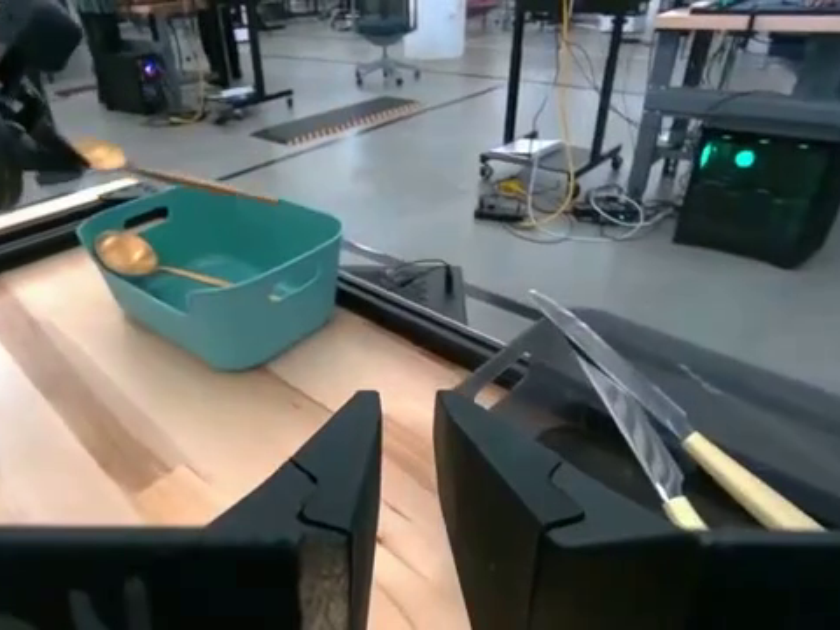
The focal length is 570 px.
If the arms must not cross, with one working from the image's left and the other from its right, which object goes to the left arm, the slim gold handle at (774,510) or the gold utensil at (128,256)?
The gold utensil
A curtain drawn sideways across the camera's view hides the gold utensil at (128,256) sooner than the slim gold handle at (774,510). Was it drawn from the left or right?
Left
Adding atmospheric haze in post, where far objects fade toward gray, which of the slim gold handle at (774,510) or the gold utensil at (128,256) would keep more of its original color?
The slim gold handle
